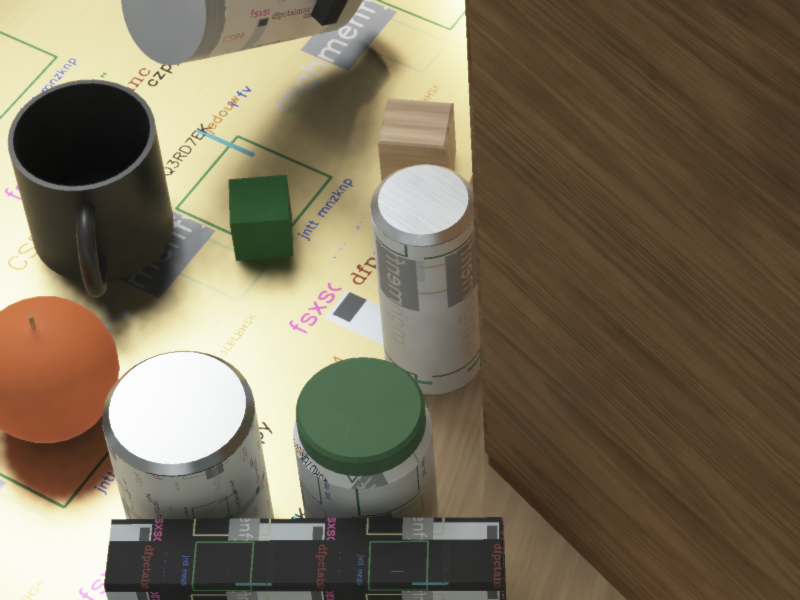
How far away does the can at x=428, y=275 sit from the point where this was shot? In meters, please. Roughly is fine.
1.2 metres

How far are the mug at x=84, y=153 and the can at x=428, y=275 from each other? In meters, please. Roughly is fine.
0.3 metres

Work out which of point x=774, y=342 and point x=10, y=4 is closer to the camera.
point x=774, y=342

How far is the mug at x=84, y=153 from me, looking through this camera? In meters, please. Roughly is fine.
1.4 metres

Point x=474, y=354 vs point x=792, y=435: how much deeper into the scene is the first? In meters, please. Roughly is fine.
0.3 metres

